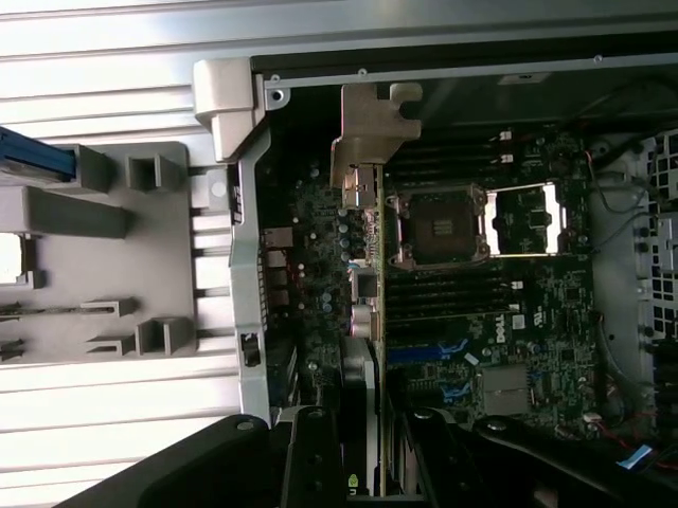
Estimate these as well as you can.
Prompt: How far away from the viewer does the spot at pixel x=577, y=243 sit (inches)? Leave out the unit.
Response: 15.5

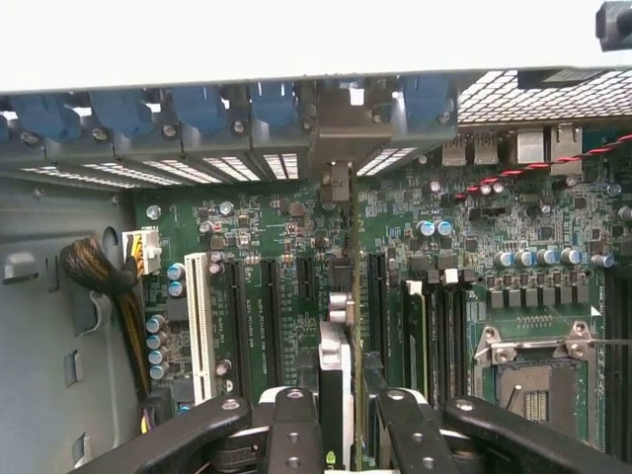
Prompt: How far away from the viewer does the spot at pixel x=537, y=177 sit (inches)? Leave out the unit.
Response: 9.0

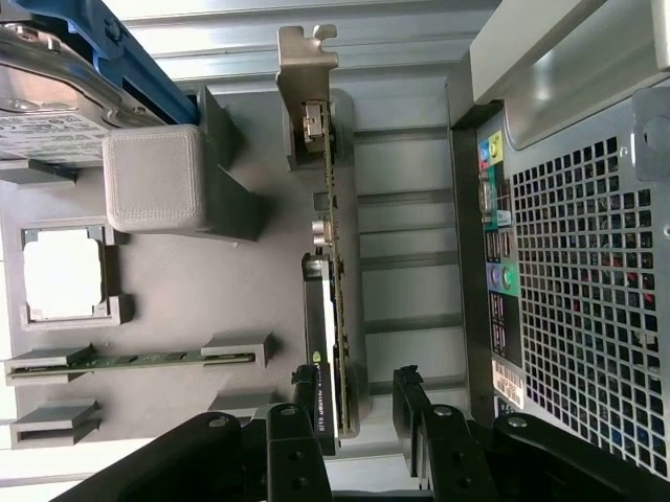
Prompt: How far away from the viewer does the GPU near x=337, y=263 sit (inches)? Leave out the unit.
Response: 7.1

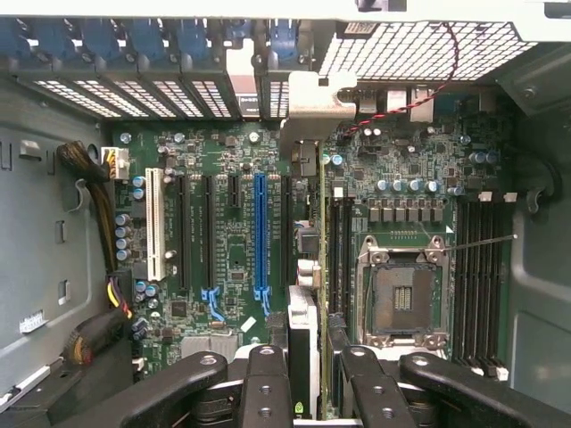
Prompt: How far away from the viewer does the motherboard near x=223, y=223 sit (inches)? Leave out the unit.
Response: 11.0

